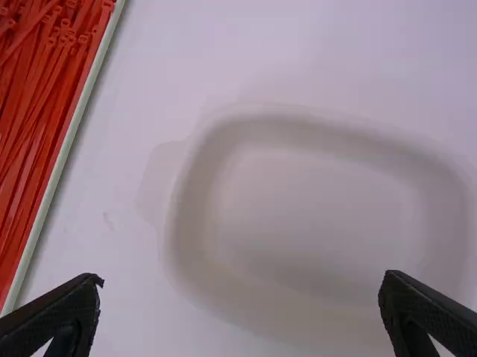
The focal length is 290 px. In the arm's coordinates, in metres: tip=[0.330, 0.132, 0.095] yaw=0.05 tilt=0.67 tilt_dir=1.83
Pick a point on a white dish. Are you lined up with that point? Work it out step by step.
White dish: pixel (313, 209)
Going straight down, the gripper lands at: (271, 261)
Gap right in the image ≈ 0.033 m
Gap up in the image ≈ 0.038 m
Image right, in the arm's axes = (cos(yaw), sin(yaw)) = (cos(0.05), sin(0.05)) = (0.999, 0.050)
Image up, in the arm's axes = (-sin(yaw), cos(yaw)) = (-0.050, 0.999)
Move = gap right × image right + gap up × image up = 0.033 × (0.999, 0.050) + 0.038 × (-0.050, 0.999) = (0.031, 0.040) m
New position = tip + move = (0.330, 0.132) + (0.031, 0.040) = (0.361, 0.172) m
Distance to move = √(0.031² + 0.040²) = 0.051 m
Lined up (within 0.02 m)? 0.051 ≥ 0.02, so no
